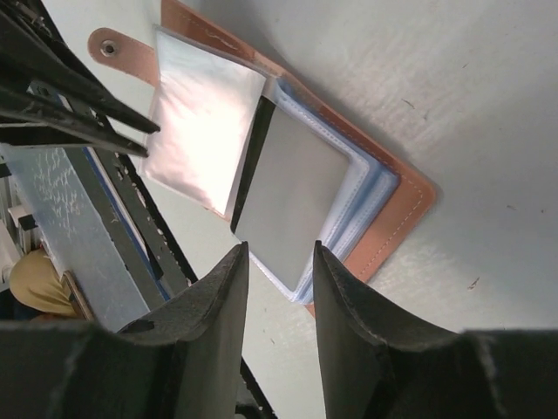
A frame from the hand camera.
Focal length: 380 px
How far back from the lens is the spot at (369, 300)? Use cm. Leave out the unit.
8.9

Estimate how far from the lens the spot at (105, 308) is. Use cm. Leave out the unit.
55.6

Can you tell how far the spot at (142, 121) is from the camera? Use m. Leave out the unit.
0.160

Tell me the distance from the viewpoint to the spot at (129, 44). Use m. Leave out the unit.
0.223

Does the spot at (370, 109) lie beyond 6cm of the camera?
Yes

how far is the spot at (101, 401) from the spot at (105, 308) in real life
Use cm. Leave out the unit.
58.7

